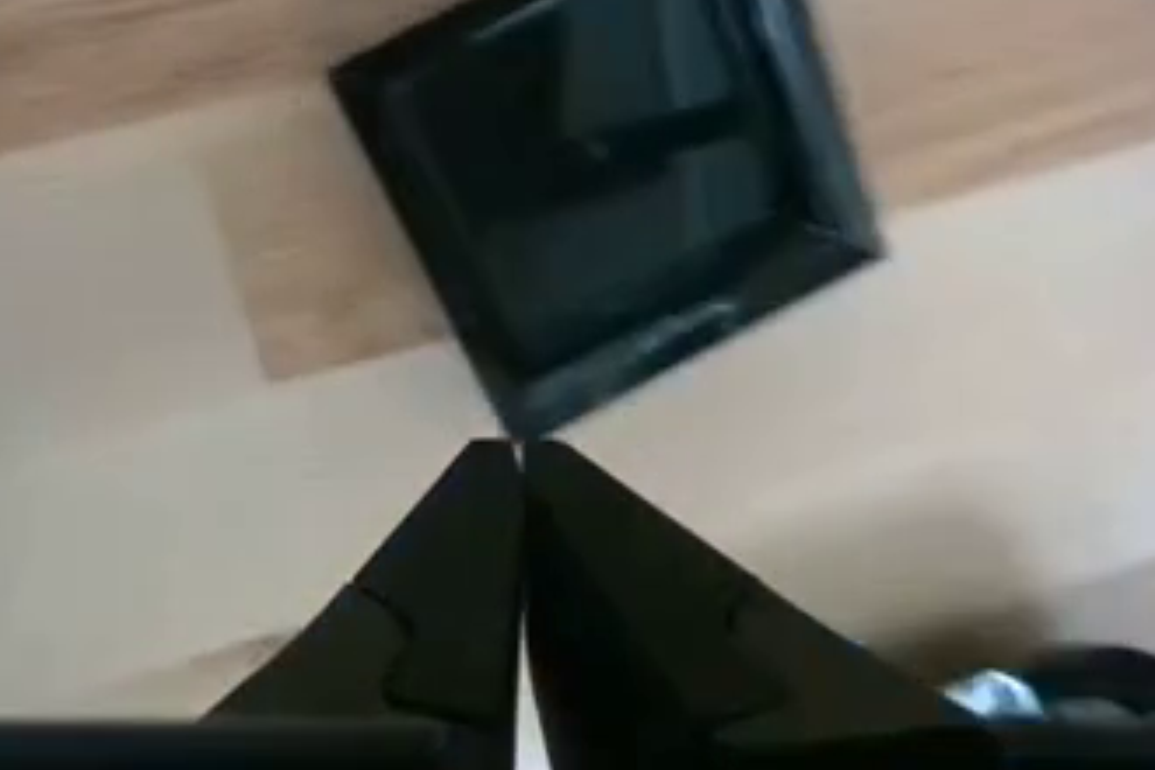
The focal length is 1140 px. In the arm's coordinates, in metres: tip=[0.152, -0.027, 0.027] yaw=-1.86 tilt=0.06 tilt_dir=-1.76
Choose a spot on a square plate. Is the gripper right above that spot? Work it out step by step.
Square plate: at (617, 145)
Spot straight below the gripper: (465, 293)
Gap right in the picture ≈ 0.022 m
Gap up in the picture ≈ 0.021 m
Picture right, in the arm's axes = (cos(yaw), sin(yaw)) = (cos(-1.86), sin(-1.86)) = (-0.285, -0.958)
Picture up, in the arm's axes = (-sin(yaw), cos(yaw)) = (0.958, -0.285)
Move = gap right * picture right + gap up * picture up = 0.022 * (-0.285, -0.958) + 0.021 * (0.958, -0.285) = (0.014, -0.027) m
New position = tip + move = (0.152, -0.027) + (0.014, -0.027) = (0.166, -0.054) m
Length of the move = sqrt(0.014^2 + (-0.027)^2) = 0.030 m
Lined up (within 0.02 m)? 0.030 >= 0.02, so no
